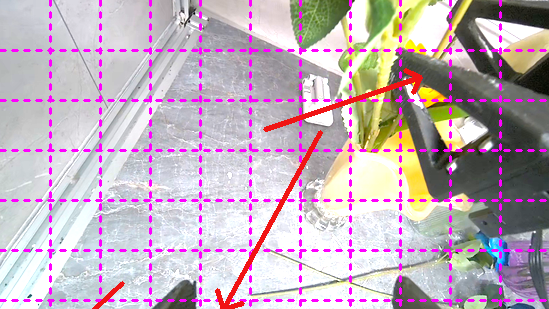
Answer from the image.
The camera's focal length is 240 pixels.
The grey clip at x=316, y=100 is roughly 6.5 cm across.
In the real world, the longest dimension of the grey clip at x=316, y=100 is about 11.0 cm.
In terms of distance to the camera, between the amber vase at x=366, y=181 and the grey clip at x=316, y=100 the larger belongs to the grey clip.
